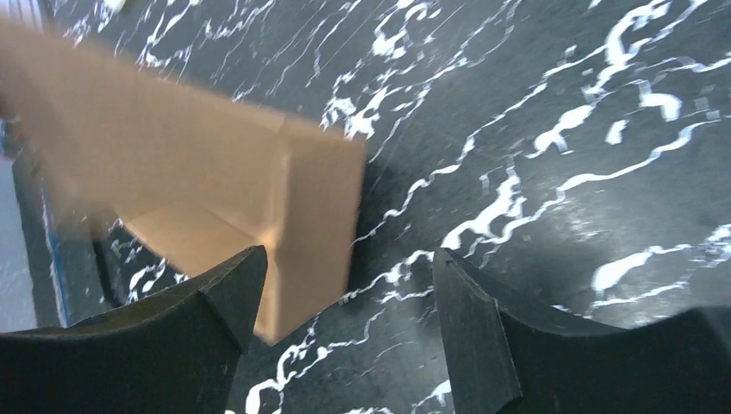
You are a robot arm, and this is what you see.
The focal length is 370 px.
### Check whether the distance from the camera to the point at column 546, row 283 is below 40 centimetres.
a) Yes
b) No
a) Yes

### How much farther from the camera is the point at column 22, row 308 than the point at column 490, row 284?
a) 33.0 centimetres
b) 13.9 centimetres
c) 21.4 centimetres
a) 33.0 centimetres

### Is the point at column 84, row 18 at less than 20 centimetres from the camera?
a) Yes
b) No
b) No

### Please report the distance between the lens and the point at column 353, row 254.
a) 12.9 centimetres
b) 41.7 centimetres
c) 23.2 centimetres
c) 23.2 centimetres

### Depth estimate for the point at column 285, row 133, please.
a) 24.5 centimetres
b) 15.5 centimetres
b) 15.5 centimetres

